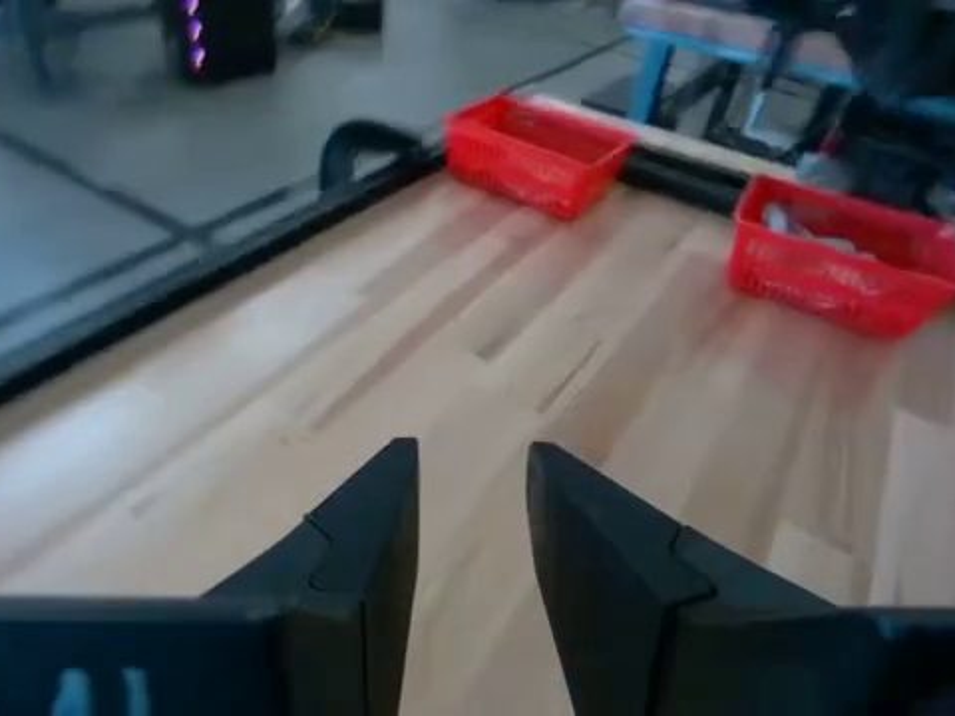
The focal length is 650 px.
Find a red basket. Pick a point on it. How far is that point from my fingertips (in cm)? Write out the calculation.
Where the fingertips would meet: pixel (486, 476), depth: about 11.0 cm
Red basket: pixel (534, 152), depth: about 55.6 cm
Forward = object depth - fingertip depth = 55.6 - 11.0 = 44.6 cm
Right of the fingertips: about 8.3 cm
Down from the fingertips: about -20.2 cm
Total distance = sqrt(forward^2 + right^2 + down^2) = sqrt(44.6^2 + 8.3^2 + (-20.2)^2) = 49.7 cm
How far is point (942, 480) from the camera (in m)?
0.361
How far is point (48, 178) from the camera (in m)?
2.496
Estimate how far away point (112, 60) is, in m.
3.634
